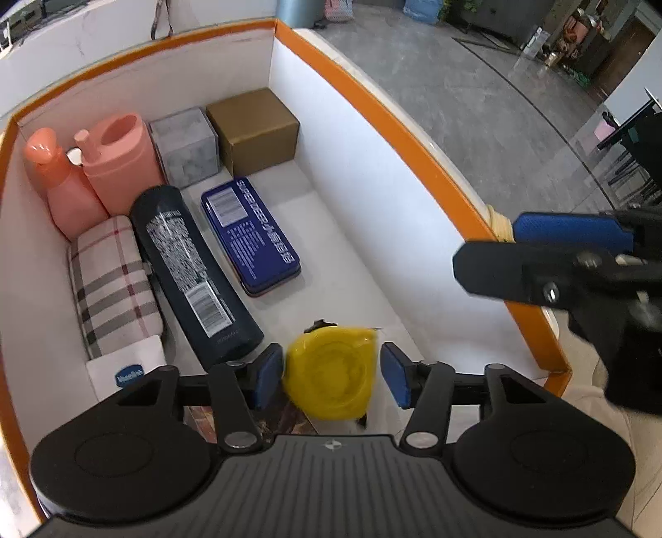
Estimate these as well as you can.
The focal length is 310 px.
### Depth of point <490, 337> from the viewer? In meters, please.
~0.147m

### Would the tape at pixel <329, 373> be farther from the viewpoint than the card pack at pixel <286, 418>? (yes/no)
No

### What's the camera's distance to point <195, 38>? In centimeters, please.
~15.5cm

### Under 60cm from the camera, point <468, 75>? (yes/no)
No

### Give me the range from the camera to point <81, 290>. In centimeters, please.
~15.9cm

